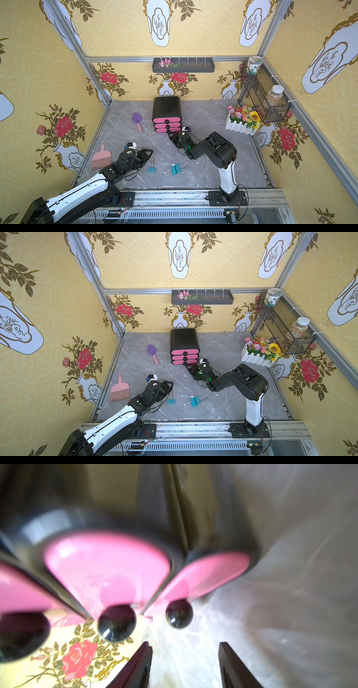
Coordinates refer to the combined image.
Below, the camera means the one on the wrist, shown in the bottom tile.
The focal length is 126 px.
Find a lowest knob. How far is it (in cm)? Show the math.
Pixel: (179, 613)
Edge pixels: (176, 600), (183, 628)
Size in the image = √((183 − 176)² + (628 − 600)²) = 29 px
Real size ≈ 2.9 cm
Depth = focal length × real size / size in the image = 126 × 2.9 / 29 = 12.6 cm
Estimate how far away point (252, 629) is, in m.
0.100
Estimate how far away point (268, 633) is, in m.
0.089
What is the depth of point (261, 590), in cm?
9.4
